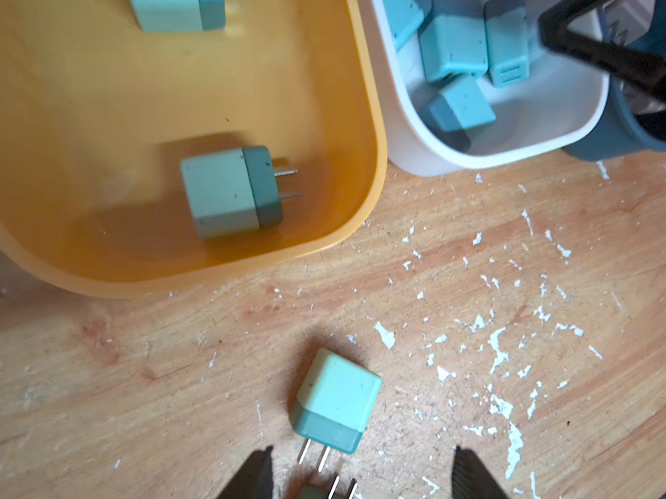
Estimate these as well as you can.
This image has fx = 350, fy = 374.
side offset from the gripper to the yellow tray seen at 367,130 ... 0.5 cm to the right
forward reach from fingertips to the yellow tray seen at 367,130 ... 12.6 cm
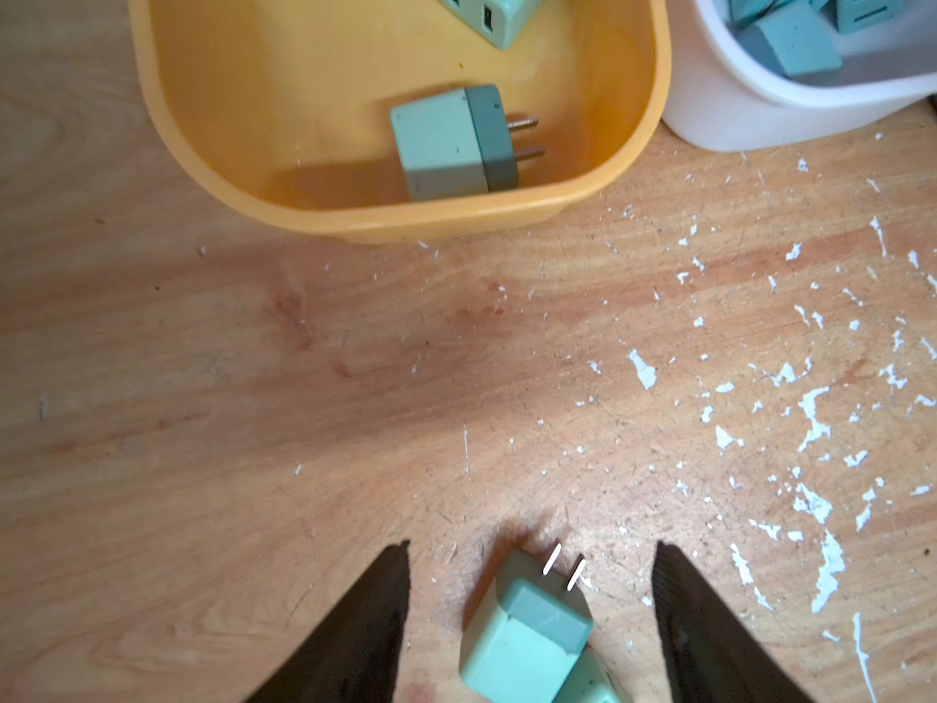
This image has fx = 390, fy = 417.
forward reach from fingertips to the green plug seen at 523,639 ... 2.8 cm
